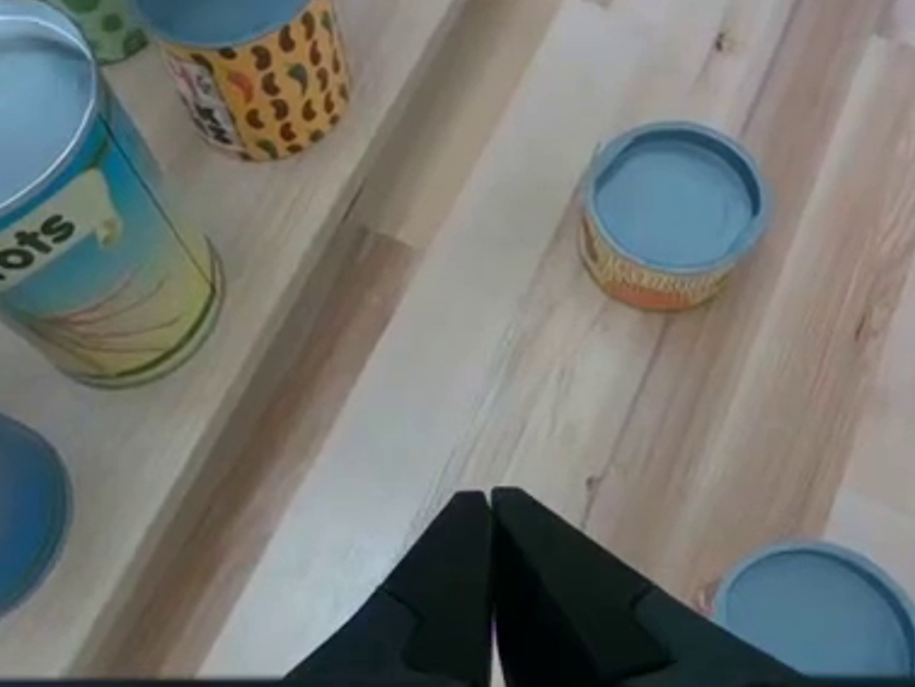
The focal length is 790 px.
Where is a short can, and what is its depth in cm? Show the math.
Position in the image: (231, 1)
Opposite edges: (160, 52), (342, 52)
Size in the image = 342 - 160 = 182 px
Physical size ≈ 6.0 cm
Depth = focal length * physical size / size in the image = 790 * 6.0 / 182 = 26.0 cm
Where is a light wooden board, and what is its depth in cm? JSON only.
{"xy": [134, 436], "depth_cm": 25.5}
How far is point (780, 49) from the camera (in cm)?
34.6
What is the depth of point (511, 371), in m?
0.30
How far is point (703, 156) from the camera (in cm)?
29.7
